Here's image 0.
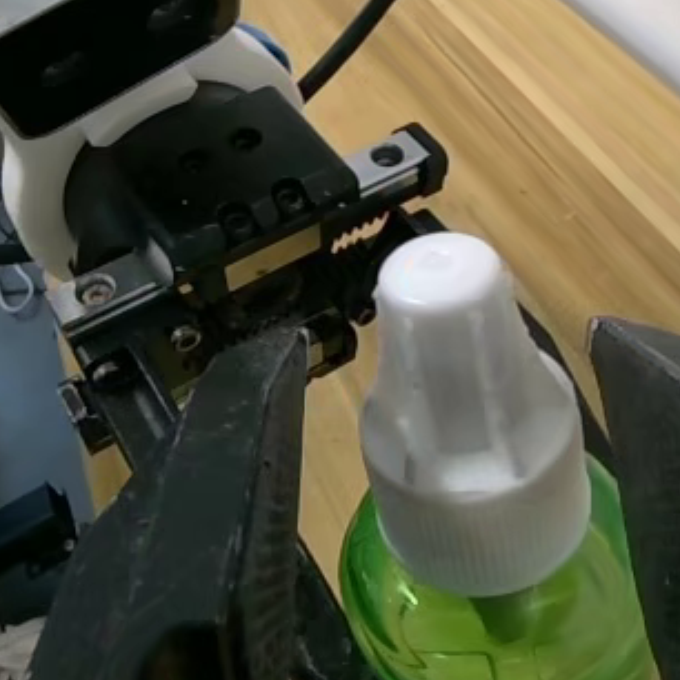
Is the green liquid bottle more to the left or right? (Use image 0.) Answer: Right
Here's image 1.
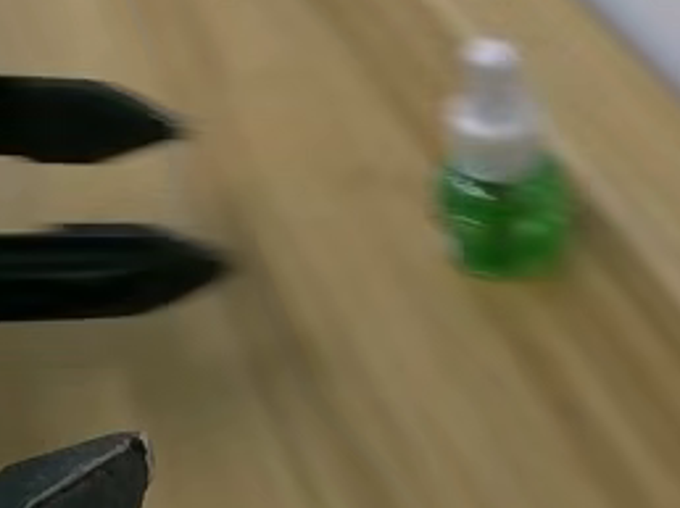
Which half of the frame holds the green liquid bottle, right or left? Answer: Right
